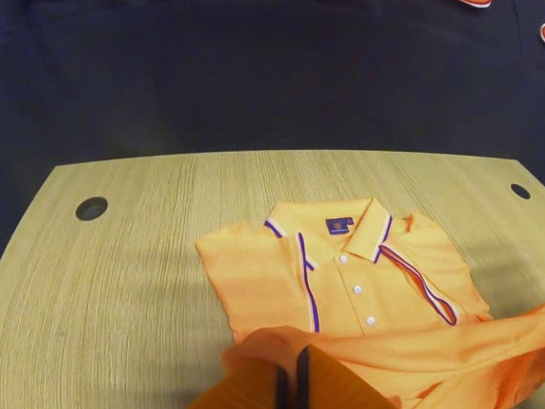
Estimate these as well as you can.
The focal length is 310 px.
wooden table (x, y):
(101, 320)
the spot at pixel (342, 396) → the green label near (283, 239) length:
Green label not found.
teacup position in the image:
Teacup not visible.
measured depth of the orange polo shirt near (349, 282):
12.6 inches.
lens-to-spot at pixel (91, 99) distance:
16.3 inches.
